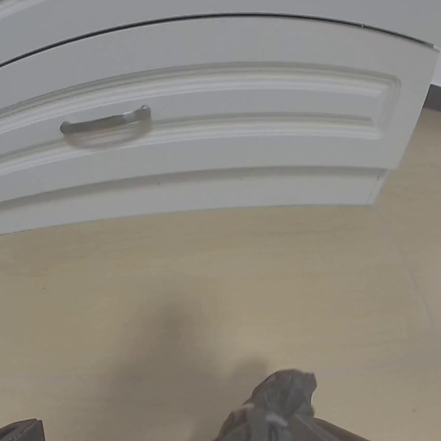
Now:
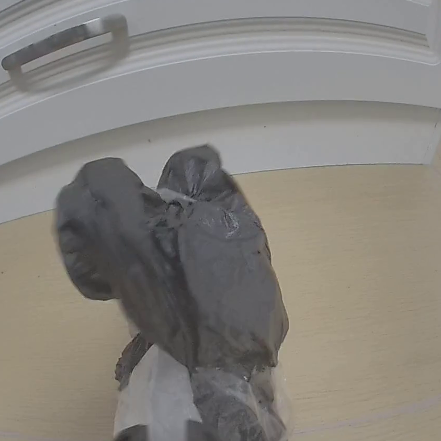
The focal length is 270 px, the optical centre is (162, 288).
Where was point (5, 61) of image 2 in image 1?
[62, 127]
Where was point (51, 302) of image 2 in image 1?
[88, 294]
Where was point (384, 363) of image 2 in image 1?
[290, 345]
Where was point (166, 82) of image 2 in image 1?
[174, 151]
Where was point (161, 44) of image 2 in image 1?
[173, 127]
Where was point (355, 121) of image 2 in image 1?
[308, 178]
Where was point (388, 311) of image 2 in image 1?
[300, 314]
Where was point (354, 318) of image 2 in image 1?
[277, 317]
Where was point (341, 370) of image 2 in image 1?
[263, 345]
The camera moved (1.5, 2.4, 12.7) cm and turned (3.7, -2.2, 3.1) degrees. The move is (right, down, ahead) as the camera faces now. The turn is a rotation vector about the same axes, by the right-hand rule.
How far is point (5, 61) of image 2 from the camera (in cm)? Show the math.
Same point in image 1: (62, 127)
Lens distortion: too large to triangulate
Depth by eye ≈ 16.7 cm
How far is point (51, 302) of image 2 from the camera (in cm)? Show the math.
Same point in image 1: (88, 294)
Lens distortion: too large to triangulate
Depth by eye ≈ 23.1 cm
